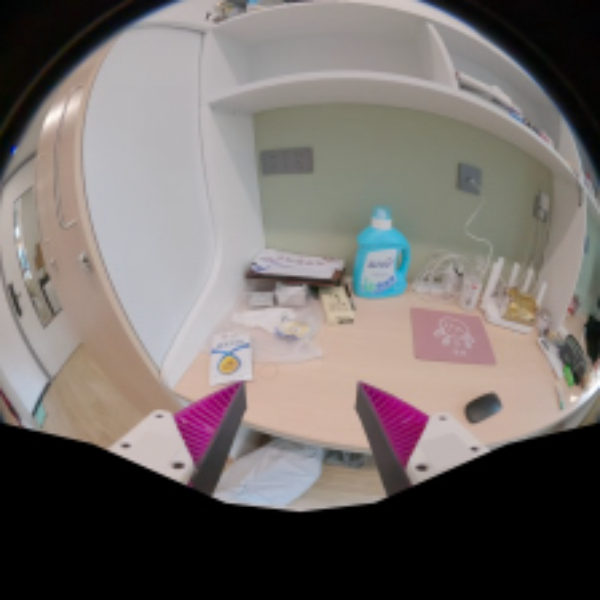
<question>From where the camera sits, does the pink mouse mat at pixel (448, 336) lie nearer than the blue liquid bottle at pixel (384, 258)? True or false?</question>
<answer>true</answer>
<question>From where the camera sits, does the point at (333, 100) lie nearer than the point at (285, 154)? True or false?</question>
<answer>true</answer>
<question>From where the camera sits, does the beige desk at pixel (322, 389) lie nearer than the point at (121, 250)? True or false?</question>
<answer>false</answer>
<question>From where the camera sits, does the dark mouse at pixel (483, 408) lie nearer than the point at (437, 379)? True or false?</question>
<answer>true</answer>
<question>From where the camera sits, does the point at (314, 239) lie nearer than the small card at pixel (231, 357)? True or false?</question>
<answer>false</answer>
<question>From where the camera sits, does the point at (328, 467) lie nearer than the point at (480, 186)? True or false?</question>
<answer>false</answer>
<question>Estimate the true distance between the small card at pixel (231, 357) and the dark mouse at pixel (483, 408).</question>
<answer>23.0 inches</answer>
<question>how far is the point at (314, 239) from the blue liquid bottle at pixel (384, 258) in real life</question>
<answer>10.6 inches</answer>
